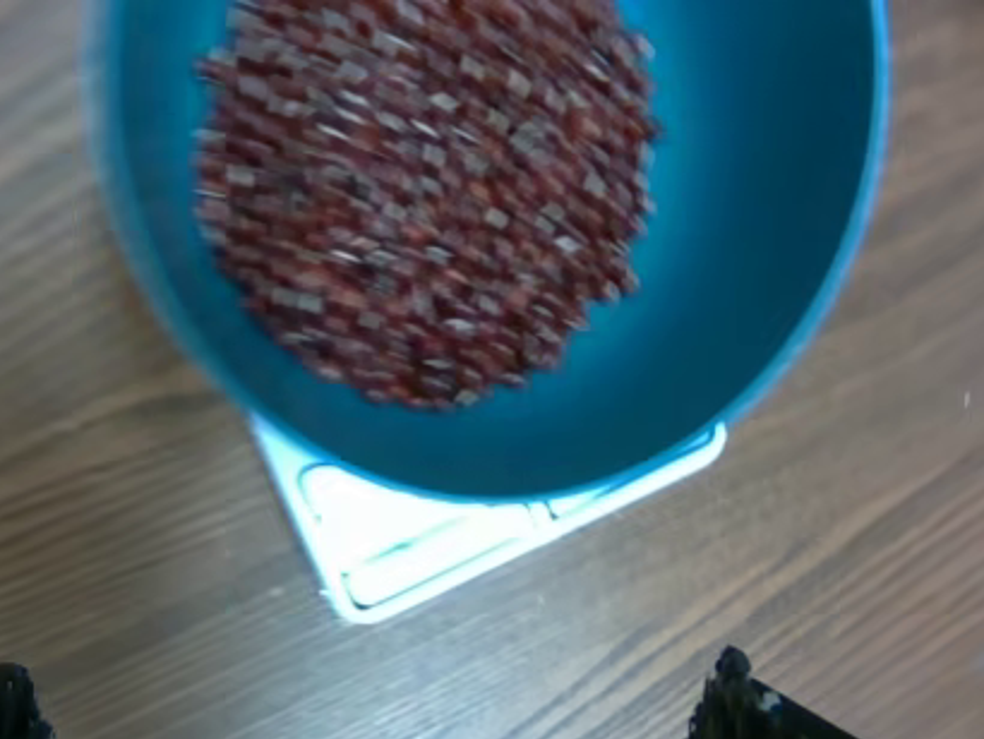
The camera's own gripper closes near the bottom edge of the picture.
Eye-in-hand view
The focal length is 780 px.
<question>How far ahead of the fingertips, along the approach axis, is the scale at (397, 543)?
1) 38.0 cm
2) 14.6 cm
3) 23.6 cm</question>
<answer>2</answer>
<question>I need to center on the blue bowl at (771, 75). Shift left or right?
1) right
2) left</question>
<answer>1</answer>
<question>How far vertically does the blue bowl at (771, 75) sit from the gripper's forward line, in the gripper's own frame?
1) 6.8 cm down
2) 6.8 cm up</question>
<answer>2</answer>
<question>Lateral offset, tool tip to the scale at (397, 543) (centimetres)?</question>
<answer>0.5 cm right</answer>
<question>From where this photo was taken, how far away is the blue bowl at (771, 75)?
1) 10.6 cm
2) 19.2 cm</question>
<answer>2</answer>
